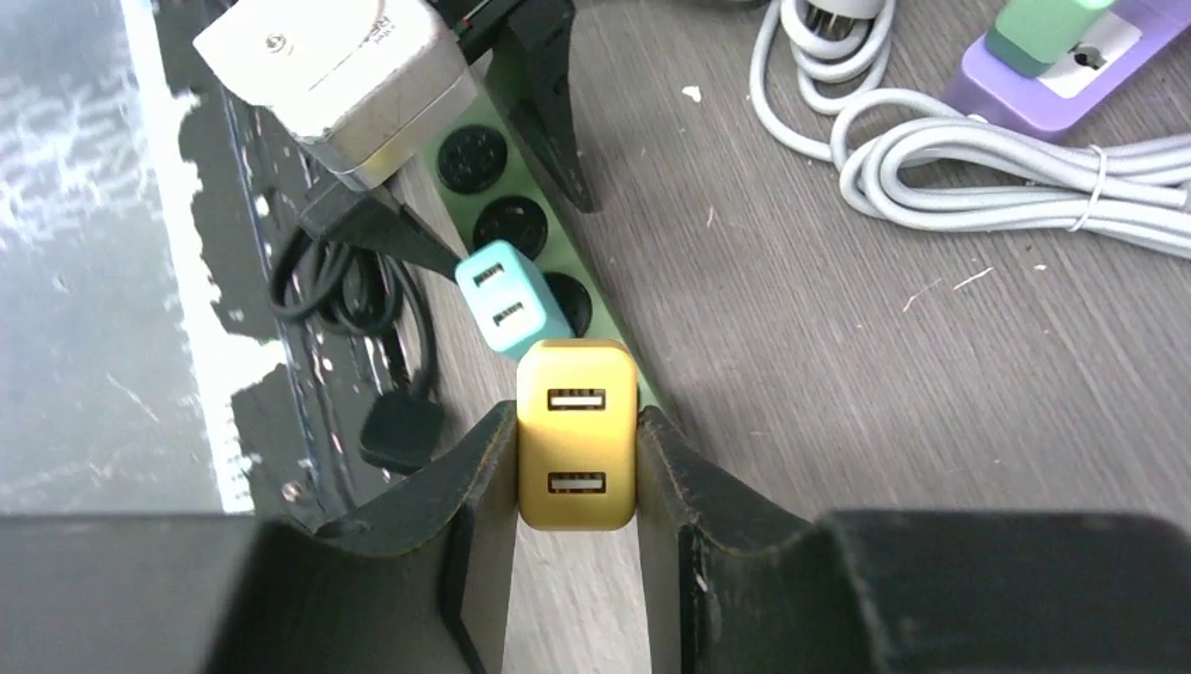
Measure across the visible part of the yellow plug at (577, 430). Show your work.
True size ≈ 4.1 cm
Edges: (577, 339), (577, 530)
Size in pixels = 530 - 339 = 191 px
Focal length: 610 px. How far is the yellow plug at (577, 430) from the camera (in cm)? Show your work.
Distance from the camera = focal length * true size / size in pixels = 610 * 4.1 / 191 = 13.1 cm
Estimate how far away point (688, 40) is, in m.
0.302
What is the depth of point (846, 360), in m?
0.262
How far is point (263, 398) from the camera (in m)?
0.348
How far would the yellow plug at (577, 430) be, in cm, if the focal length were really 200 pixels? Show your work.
Distance from the camera = focal length * true size / size in pixels = 200 * 4.1 / 191 = 4.3 cm
